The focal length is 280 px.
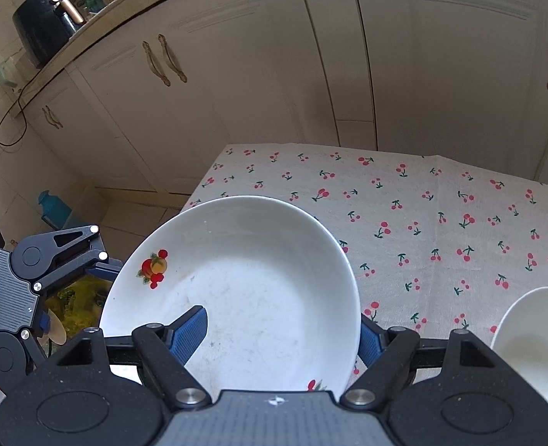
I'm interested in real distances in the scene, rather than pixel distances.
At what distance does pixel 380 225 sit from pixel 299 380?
0.170m

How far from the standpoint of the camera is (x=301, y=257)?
0.157 m

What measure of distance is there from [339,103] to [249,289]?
0.493 meters

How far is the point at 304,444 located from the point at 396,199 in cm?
25.9

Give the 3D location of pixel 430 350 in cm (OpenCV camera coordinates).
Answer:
(5.3, 4.2, 7.9)

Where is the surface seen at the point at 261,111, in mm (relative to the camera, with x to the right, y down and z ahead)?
(-28, -261, 640)

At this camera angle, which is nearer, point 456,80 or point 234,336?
point 234,336

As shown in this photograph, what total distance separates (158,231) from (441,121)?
531 millimetres

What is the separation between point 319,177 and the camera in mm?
311

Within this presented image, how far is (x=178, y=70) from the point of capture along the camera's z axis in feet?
1.974

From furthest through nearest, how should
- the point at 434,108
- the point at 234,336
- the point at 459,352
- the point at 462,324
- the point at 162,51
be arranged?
the point at 162,51 → the point at 434,108 → the point at 462,324 → the point at 234,336 → the point at 459,352

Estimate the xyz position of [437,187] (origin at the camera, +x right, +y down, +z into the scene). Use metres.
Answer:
(0.162, -0.038, 0.252)

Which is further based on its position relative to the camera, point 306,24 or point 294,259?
point 306,24

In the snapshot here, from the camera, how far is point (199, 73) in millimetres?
599

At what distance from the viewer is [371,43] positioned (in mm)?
407

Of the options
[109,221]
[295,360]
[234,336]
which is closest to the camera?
[295,360]

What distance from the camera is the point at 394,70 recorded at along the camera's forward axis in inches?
16.92

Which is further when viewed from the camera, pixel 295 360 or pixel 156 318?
pixel 156 318

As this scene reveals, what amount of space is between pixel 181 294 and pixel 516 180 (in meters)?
0.341

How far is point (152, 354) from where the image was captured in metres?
0.071

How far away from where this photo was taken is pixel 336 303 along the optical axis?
12.9cm

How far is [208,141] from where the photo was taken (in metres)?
0.797

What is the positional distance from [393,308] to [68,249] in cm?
26.6
